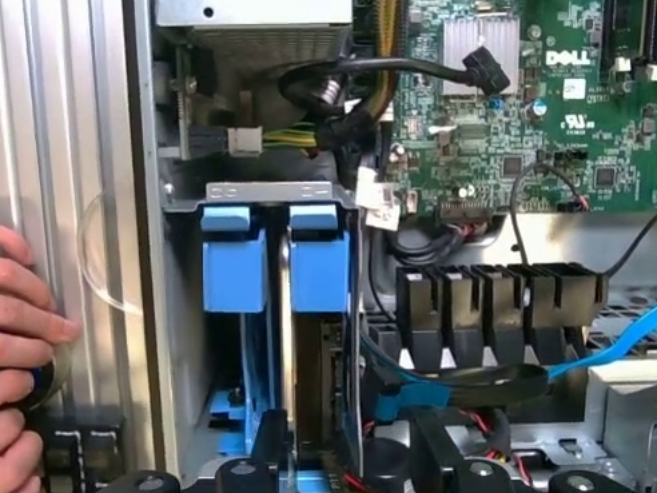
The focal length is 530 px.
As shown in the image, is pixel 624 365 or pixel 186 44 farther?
pixel 624 365

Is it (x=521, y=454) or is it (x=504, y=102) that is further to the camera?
(x=504, y=102)

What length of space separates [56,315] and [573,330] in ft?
1.06

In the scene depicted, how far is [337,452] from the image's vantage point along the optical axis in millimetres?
193

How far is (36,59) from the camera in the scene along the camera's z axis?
1.060ft

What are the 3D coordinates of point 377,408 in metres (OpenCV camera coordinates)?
(0.014, 0.048, 0.159)

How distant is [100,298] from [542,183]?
0.30 m

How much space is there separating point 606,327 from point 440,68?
18.9cm

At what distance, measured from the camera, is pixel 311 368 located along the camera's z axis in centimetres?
20.5

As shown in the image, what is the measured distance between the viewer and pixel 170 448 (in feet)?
0.61

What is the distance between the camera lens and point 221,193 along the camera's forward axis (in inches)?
7.23

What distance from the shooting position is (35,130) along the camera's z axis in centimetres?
33.1

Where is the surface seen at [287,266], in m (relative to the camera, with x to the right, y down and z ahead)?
(-0.015, 0.007, 0.197)

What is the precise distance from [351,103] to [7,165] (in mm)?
235

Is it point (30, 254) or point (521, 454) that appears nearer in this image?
point (521, 454)

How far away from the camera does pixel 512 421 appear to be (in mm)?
266

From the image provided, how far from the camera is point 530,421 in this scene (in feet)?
0.88

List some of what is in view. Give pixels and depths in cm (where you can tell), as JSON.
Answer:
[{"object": "blue data cable", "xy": [630, 345]}, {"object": "disk", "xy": [321, 266], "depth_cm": 19.1}]
